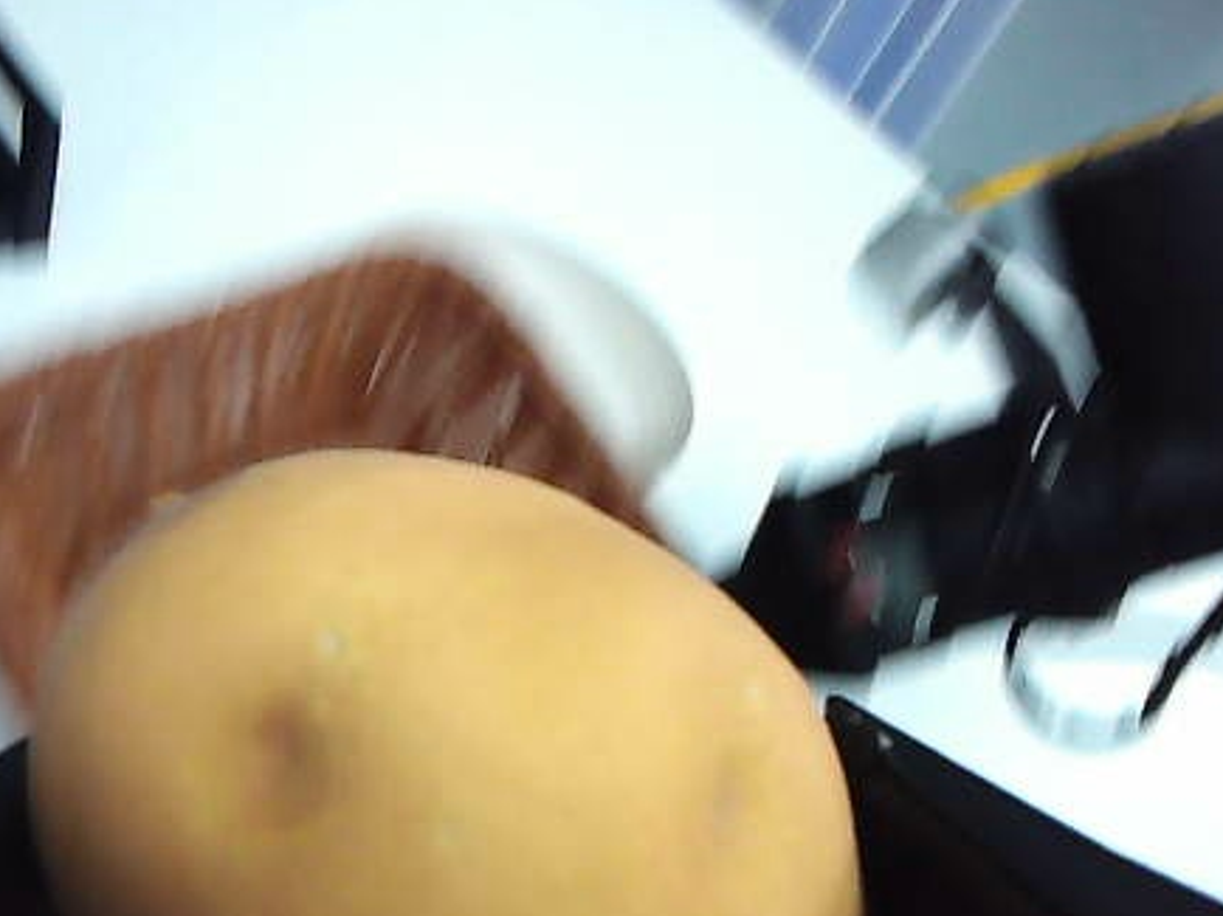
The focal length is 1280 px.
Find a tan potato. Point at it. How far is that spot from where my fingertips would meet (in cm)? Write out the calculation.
Where the fingertips would meet: pixel (462, 745), depth ≈ 13.3 cm
Tan potato: pixel (446, 815), depth ≈ 8.2 cm
Ahead = object depth − fingertip depth = 8.2 − 13.3 = -5.1 cm
Right of the fingertips ≈ -0.1 cm
Down from the fingertips ≈ -0.6 cm
Total distance = √(ahead² + right² + down²) = √((-5.1)² + (-0.1)² + (-0.6)²) = 5.1 cm
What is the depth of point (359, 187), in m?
0.753
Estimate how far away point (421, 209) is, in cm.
75.9
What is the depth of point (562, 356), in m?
0.712
